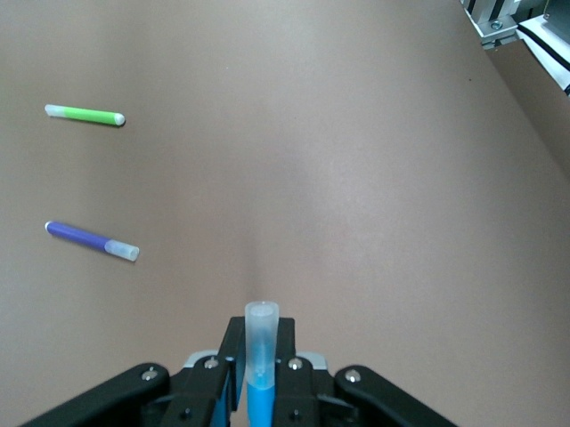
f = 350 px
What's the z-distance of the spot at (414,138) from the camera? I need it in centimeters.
Roughly 36.9 centimeters.
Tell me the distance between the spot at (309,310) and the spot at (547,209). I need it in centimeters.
Roughly 23.9 centimeters.
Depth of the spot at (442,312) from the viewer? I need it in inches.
Roughly 11.9 inches.
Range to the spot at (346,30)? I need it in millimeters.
Roughly 445 millimeters.
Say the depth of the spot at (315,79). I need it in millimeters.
Roughly 425 millimeters.
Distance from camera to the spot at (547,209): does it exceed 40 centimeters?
No.
